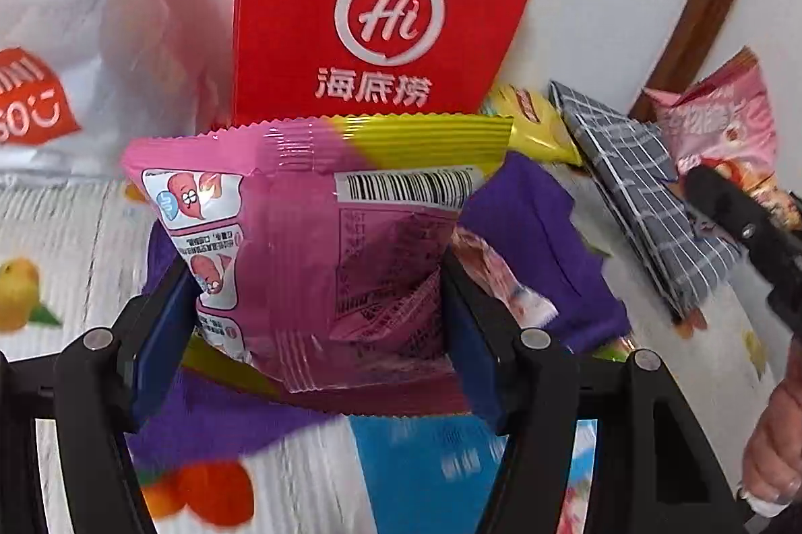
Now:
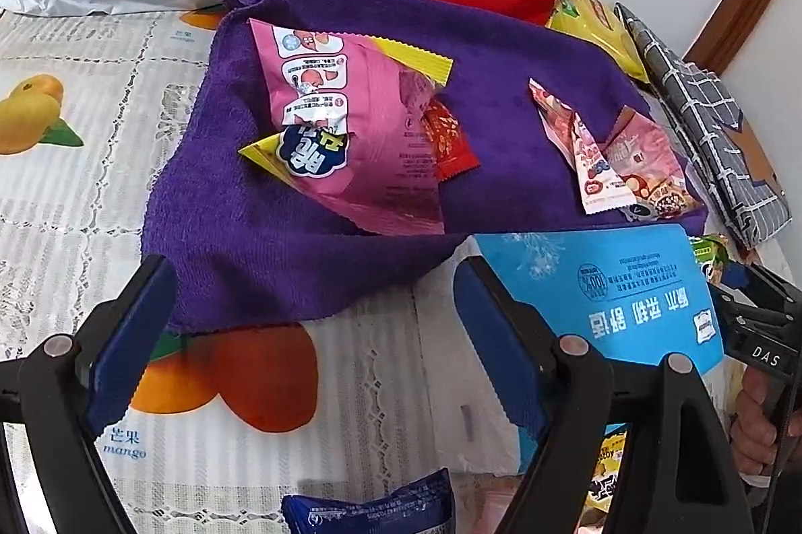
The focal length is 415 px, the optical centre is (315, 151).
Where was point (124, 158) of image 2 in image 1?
hidden
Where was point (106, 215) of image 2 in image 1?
hidden
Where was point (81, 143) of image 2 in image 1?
[61, 322]
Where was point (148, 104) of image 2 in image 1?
[108, 285]
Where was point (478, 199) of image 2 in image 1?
hidden
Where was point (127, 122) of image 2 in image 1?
[94, 304]
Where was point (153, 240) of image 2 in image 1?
hidden
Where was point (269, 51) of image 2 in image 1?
hidden
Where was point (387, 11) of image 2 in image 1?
hidden
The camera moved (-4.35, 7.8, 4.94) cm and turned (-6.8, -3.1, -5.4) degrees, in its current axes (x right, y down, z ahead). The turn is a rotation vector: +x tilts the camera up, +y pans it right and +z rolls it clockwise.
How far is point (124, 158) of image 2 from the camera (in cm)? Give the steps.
Same point in image 1: hidden, so can't triangulate
Depth ≈ 19.6 cm
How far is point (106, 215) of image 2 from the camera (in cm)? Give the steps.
Same point in image 1: hidden, so can't triangulate
Depth ≈ 17.4 cm
